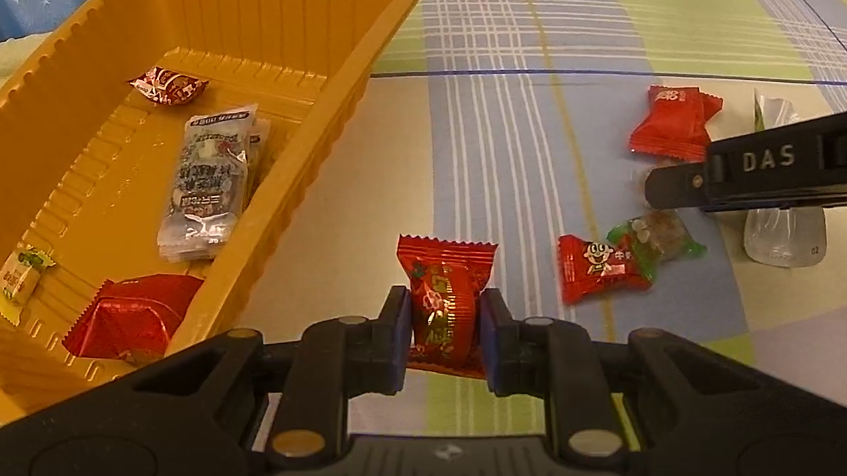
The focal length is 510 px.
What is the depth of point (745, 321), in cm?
20.3
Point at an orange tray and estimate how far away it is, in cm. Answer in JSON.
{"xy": [66, 163], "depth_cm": 24.6}
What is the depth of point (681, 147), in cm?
24.8
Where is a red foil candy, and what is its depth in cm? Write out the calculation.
Position in the image: (447, 273)
Opposite edges: (434, 370), (447, 241)
Size in the image = √((447 - 434)² + (370 - 241)²) = 130 px
Actual size ≈ 4.1 cm
Distance = focal length × actual size / size in the image = 510 × 4.1 / 130 = 16.1 cm
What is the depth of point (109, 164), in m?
0.255
